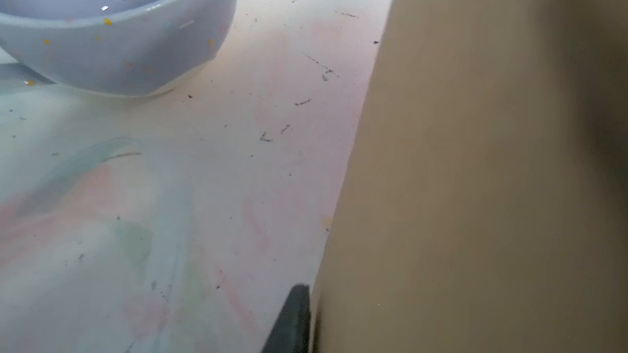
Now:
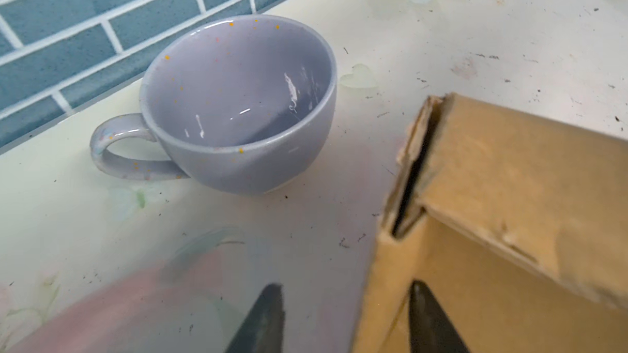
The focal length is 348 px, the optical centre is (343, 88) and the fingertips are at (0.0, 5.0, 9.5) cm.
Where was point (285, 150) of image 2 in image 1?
[176, 23]
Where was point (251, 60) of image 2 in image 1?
out of view
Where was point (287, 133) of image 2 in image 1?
out of view
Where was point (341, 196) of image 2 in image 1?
[257, 89]
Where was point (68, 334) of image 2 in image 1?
out of view
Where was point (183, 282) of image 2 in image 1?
[62, 209]
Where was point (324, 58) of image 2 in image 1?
out of view
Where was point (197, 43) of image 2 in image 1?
out of view
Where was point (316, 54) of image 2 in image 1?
out of view
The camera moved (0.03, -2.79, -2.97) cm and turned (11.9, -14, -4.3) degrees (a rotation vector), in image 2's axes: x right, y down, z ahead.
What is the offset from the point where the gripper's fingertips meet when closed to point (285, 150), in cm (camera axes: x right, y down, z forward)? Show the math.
In image 1: (176, 23)
Lens distortion: small, but non-square pixels can throw off triangulation
Depth ≈ 19.2 cm
Right of the camera ≈ -3.2 cm
Down from the camera ≈ 3.1 cm
From the fingertips = (right, down, depth) - fingertips = (-3.2, 3.1, 19.2) - (0.0, 5.0, 9.5) = (-3.2, -1.9, 9.7) cm
If I closed now, would that point be between the fingertips? no
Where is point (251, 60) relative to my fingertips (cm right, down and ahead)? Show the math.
In image 1: out of view, so can't triangulate
Depth ≈ 27.0 cm
Right of the camera = (x - centre x) · depth / focal length = (251 - 343) · 27.0 / 348 = -7.1 cm
Down from the camera = (y - centre y) · depth / focal length = (60 - 88) · 27.0 / 348 = -2.2 cm
From the fingertips = (right, down, depth) - fingertips = (-7.1, -2.2, 27.0) - (0.0, 5.0, 9.5) = (-7.1, -7.2, 17.5) cm
If I closed now, would that point be between the fingertips? no
